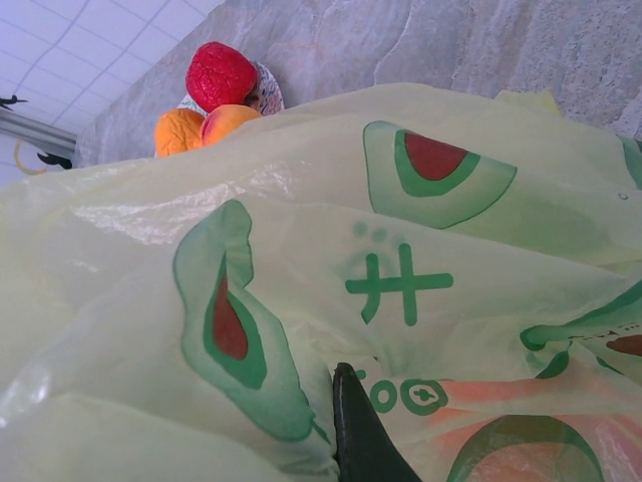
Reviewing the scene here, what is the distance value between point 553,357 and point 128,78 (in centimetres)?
72.8

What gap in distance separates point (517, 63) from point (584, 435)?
0.20 meters

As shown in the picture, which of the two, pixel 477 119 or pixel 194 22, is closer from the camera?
pixel 477 119

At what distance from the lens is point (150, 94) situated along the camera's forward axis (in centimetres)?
58.8

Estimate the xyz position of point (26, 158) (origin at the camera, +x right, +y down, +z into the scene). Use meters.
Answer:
(-0.591, -0.165, 0.769)

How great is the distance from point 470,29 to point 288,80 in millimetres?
177

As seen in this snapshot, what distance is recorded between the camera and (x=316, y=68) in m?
0.35

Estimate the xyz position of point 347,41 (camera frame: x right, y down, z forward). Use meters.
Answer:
(0.019, -0.171, 0.333)

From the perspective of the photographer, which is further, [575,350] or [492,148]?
[492,148]

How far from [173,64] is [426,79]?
0.43m

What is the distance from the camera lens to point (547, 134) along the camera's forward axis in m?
0.21

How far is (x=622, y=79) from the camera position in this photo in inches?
7.82

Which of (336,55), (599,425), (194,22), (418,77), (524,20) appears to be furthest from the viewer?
(194,22)

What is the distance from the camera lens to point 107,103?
28.58 inches

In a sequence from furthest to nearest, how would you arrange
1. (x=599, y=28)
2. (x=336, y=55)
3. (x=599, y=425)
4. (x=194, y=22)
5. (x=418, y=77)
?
(x=194, y=22) > (x=336, y=55) > (x=418, y=77) > (x=599, y=28) > (x=599, y=425)

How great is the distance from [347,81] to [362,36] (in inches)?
1.54

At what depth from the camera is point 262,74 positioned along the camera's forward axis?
38.5 centimetres

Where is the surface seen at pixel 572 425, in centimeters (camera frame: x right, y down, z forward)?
(11.0, 8.1, 17.2)

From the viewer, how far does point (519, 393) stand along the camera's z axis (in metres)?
0.17

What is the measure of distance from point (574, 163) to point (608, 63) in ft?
0.19

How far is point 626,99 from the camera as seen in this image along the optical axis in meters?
0.20

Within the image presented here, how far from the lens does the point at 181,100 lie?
518 millimetres

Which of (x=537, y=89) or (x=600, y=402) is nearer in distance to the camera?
(x=600, y=402)
